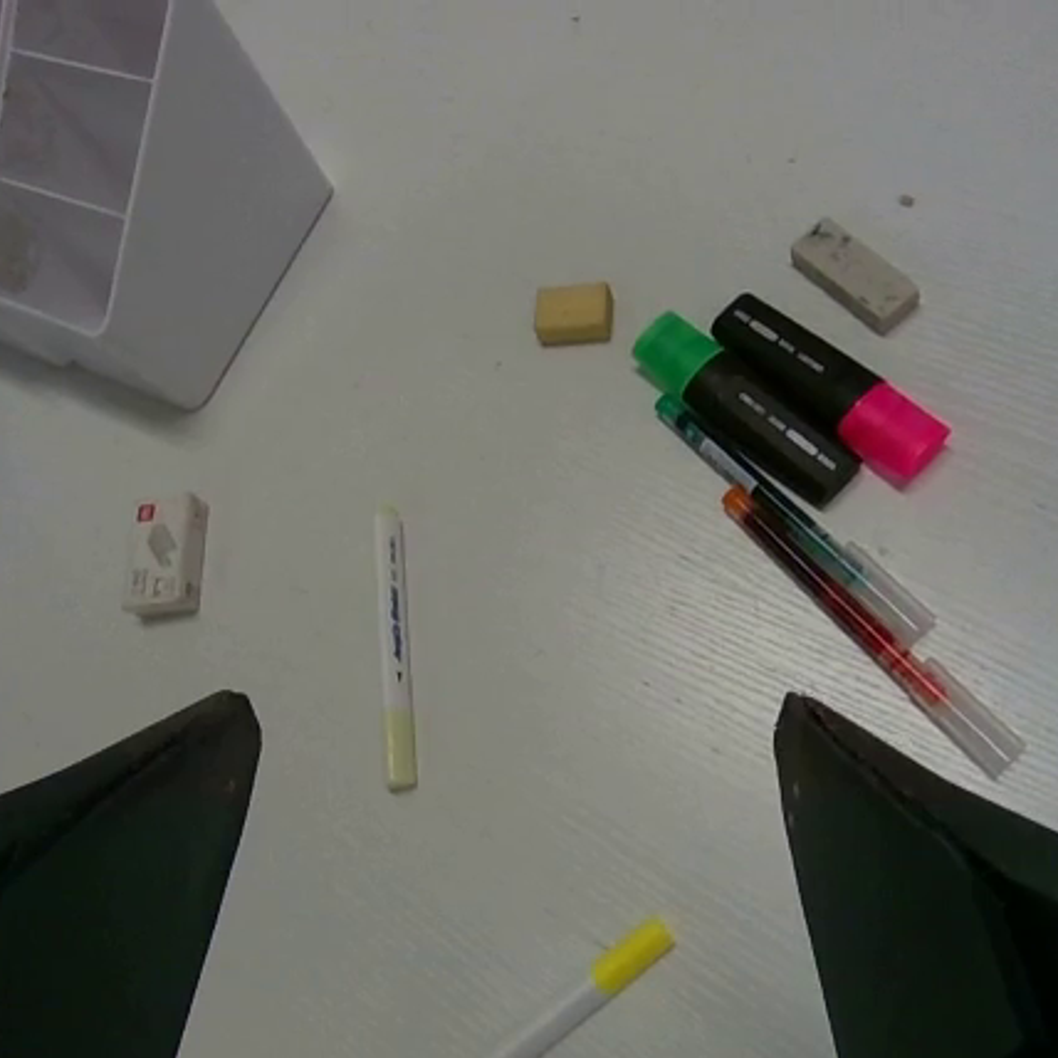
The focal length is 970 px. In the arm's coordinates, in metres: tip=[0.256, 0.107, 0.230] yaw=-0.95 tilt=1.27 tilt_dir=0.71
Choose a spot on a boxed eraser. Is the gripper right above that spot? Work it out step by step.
Boxed eraser: pixel (166, 552)
Where the gripper would land: (709, 865)
Gap right in the image ≈ -0.236 m
Gap up in the image ≈ 0.141 m
Image right, in the arm's axes = (cos(yaw), sin(yaw)) = (cos(-0.95), sin(-0.95)) = (0.582, -0.813)
Image up, in the arm's axes = (-sin(yaw), cos(yaw)) = (0.813, 0.582)
Move = gap right × image right + gap up × image up = -0.236 × (0.582, -0.813) + 0.141 × (0.813, 0.582) = (-0.023, 0.274) m
New position = tip + move = (0.256, 0.107) + (-0.023, 0.274) = (0.233, 0.381) m
Length of the move = √((-0.023)² + 0.274²) = 0.275 m
Lined up (within 0.02 m)? 0.275 ≥ 0.02, so no
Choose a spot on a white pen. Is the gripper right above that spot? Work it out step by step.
White pen: pixel (401, 648)
Where the gripper would land: (709, 865)
Gap right in the image ≈ -0.122 m
Gap up in the image ≈ 0.089 m
Image right, in the arm's axes = (cos(yaw), sin(yaw)) = (cos(-0.95), sin(-0.95)) = (0.582, -0.813)
Image up, in the arm's axes = (-sin(yaw), cos(yaw)) = (0.813, 0.582)
Move = gap right × image right + gap up × image up = -0.122 × (0.582, -0.813) + 0.089 × (0.813, 0.582) = (0.001, 0.151) m
New position = tip + move = (0.256, 0.107) + (0.001, 0.151) = (0.257, 0.258) m
Length of the move = √(0.001² + 0.151²) = 0.151 m
Lined up (within 0.02 m)? 0.151 ≥ 0.02, so no
